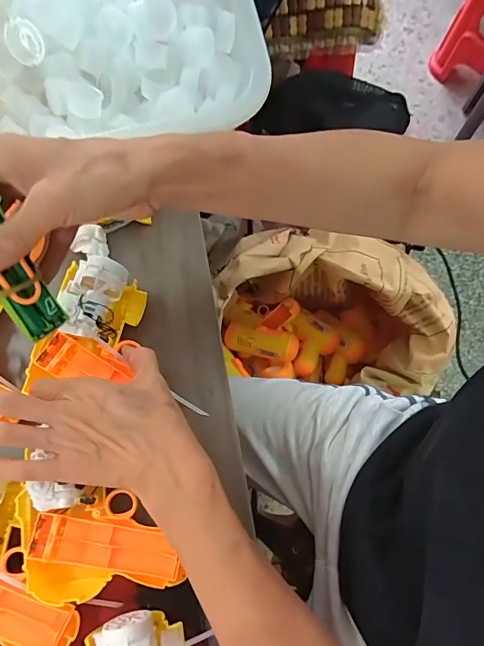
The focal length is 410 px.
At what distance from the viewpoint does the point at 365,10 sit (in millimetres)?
871

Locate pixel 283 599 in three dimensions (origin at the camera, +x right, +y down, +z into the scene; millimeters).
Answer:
(25, 167, 222)

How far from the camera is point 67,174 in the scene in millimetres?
245

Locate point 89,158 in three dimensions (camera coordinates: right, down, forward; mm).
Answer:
(-85, -88, 249)

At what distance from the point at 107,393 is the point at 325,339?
0.599 m

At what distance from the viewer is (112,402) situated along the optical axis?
0.914 feet

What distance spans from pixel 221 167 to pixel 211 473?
193 millimetres

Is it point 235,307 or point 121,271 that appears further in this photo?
point 235,307

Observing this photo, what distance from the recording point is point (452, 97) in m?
1.330

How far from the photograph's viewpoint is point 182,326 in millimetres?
382

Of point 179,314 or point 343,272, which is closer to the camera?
point 179,314

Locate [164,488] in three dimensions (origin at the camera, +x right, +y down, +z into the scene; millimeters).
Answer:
(-49, 106, 247)

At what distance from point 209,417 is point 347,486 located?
179mm

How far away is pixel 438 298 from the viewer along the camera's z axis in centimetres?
67.8

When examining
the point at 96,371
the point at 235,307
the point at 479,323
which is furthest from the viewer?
the point at 479,323

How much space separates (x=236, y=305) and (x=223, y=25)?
0.497 meters

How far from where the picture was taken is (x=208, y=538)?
0.768 ft

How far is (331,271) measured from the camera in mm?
654

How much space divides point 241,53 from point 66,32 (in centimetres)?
14.7

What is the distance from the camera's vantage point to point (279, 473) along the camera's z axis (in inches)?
18.92

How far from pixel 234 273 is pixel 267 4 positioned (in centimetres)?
62.0

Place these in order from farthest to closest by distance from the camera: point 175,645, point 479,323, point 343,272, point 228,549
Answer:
1. point 479,323
2. point 343,272
3. point 175,645
4. point 228,549

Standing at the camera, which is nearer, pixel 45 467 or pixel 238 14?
pixel 45 467
